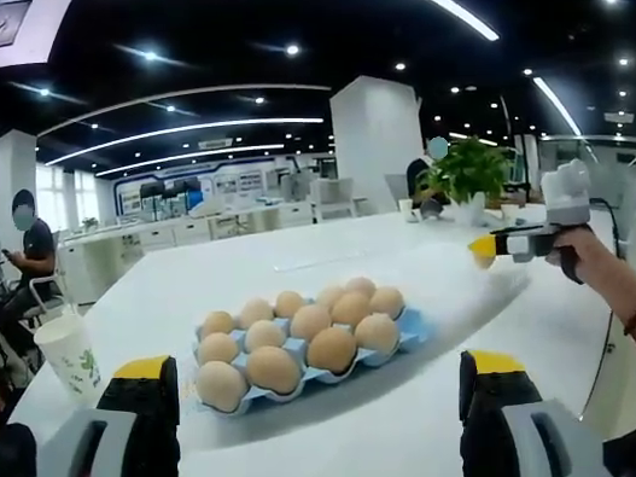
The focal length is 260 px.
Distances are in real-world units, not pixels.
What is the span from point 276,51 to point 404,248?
3.354 metres

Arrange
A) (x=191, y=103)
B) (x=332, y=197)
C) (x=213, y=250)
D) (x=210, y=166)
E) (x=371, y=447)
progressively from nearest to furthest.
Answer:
(x=371, y=447) < (x=213, y=250) < (x=332, y=197) < (x=191, y=103) < (x=210, y=166)

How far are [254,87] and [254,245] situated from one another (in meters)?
3.764

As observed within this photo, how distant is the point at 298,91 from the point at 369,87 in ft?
4.883

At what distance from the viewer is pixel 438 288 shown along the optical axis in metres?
0.386

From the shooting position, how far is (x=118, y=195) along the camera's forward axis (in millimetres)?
4685

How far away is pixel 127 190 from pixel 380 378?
656.8 centimetres

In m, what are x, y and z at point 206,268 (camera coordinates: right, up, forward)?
(-0.295, -0.081, 0.634)

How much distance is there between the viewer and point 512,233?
251mm

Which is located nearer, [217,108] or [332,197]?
[332,197]

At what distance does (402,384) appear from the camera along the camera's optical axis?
194 millimetres

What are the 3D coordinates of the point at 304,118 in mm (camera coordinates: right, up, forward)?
(-292, 2703, 5355)

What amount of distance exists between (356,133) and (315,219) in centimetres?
165.5

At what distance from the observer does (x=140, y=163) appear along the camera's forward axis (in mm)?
4782

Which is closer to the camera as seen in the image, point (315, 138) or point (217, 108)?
point (217, 108)

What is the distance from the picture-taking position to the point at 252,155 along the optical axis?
545.2cm

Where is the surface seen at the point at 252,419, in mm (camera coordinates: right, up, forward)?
(-53, -149, 168)

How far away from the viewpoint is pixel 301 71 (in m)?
3.345

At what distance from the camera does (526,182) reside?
1624 millimetres

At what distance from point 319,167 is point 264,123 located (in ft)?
5.257

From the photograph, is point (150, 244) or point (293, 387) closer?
point (293, 387)

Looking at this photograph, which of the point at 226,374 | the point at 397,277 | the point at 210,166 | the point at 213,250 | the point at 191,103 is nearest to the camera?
the point at 226,374

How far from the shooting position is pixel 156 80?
8.530ft
